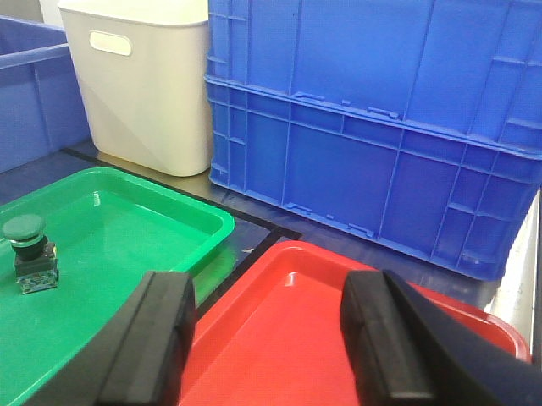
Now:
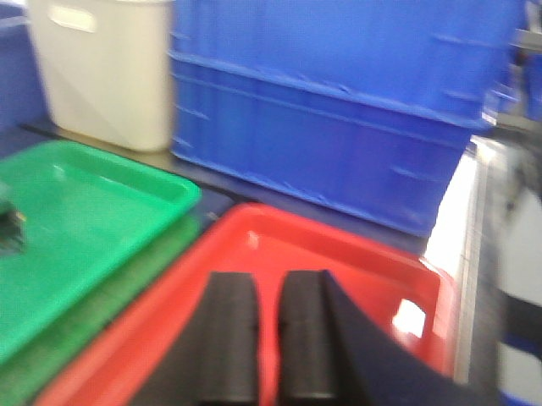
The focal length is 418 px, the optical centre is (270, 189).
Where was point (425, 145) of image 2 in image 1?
[485, 177]
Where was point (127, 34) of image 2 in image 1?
[164, 60]
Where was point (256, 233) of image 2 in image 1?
[295, 270]
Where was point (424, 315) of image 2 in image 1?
hidden
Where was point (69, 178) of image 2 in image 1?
[107, 205]
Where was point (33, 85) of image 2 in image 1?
[75, 109]
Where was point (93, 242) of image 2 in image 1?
[126, 278]
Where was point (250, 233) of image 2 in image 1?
[288, 270]
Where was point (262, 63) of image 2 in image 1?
[303, 87]
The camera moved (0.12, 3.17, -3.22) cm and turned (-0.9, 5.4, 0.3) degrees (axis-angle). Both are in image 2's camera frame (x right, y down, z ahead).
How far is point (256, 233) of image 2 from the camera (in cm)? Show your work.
Same point in image 1: (295, 270)
Lens distortion: small
Corrected for the turn = (295, 270) rotated by (0.9, -5.4, -0.3) degrees = (256, 263)
Disparity in y = 263 - 233 = 30 px
Pixels from centre = 263 - 189 = 74 px
Depth = (focal length · move down - pixels from centre · move ahead) / disparity = (418 · 3.17 - 74 · (-3.22)) / 30 = (1325.06 - (-238.28)) / 30 = 1563.34 / 30 = 52.1 cm
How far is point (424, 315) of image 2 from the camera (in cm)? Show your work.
Same point in image 1: hidden, so can't triangulate
Depth ≈ 43.0 cm
